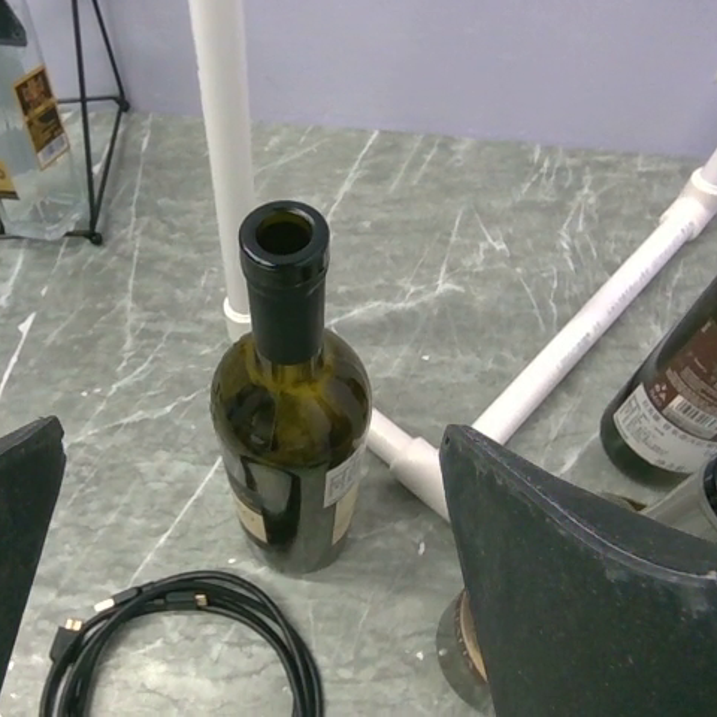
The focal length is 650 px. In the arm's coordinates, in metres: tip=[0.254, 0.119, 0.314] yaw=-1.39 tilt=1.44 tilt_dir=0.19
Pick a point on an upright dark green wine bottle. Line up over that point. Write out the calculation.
Upright dark green wine bottle: at (290, 433)
Spot straight below the gripper: (297, 646)
Gap right in the picture ≈ 0.006 m
Gap up in the picture ≈ 0.053 m
Picture right, in the arm's axes = (cos(yaw), sin(yaw)) = (cos(-1.39), sin(-1.39)) = (0.180, -0.984)
Picture up, in the arm's axes = (-sin(yaw), cos(yaw)) = (0.984, 0.180)
Move = gap right * picture right + gap up * picture up = 0.006 * (0.180, -0.984) + 0.053 * (0.984, 0.180) = (0.053, 0.004) m
Goal = tip + move = (0.254, 0.119) + (0.053, 0.004) = (0.307, 0.123) m
Length of the move = sqrt(0.053^2 + 0.004^2) = 0.053 m
Already lined up (within 0.02 m)? 0.053 >= 0.02, so no
